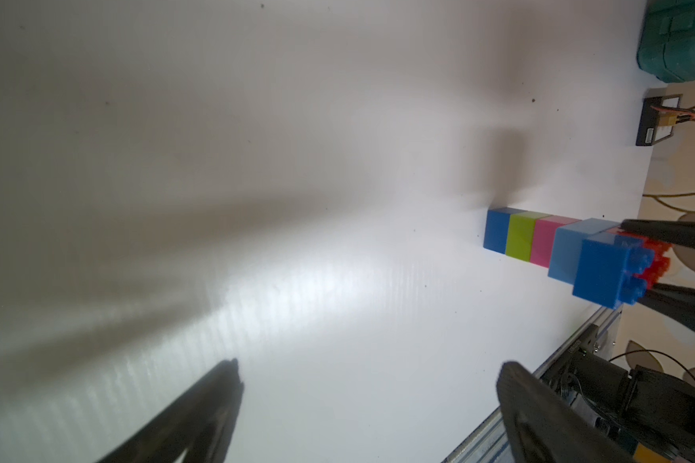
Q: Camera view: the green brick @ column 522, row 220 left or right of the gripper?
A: right
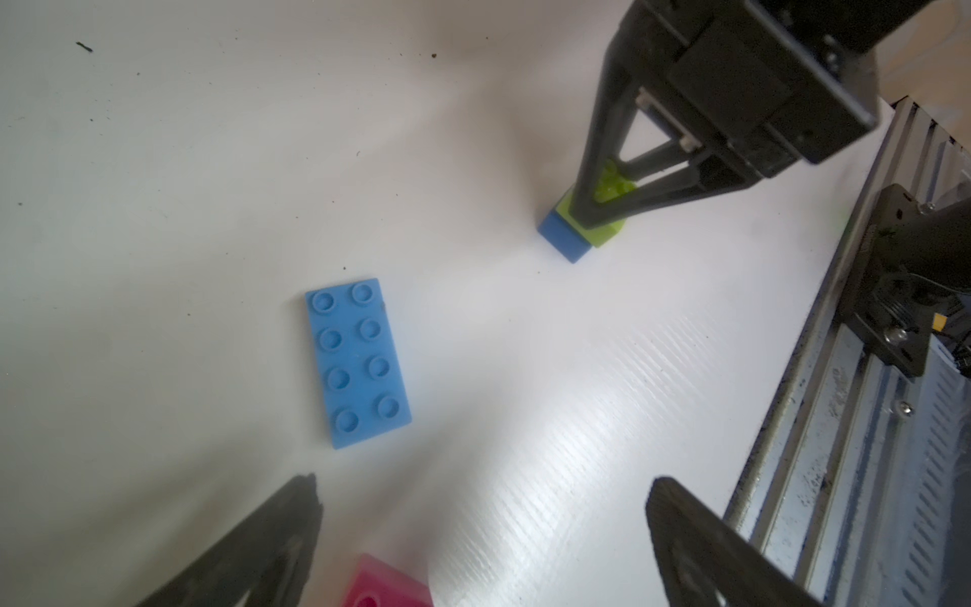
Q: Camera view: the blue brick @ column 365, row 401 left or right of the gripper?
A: left
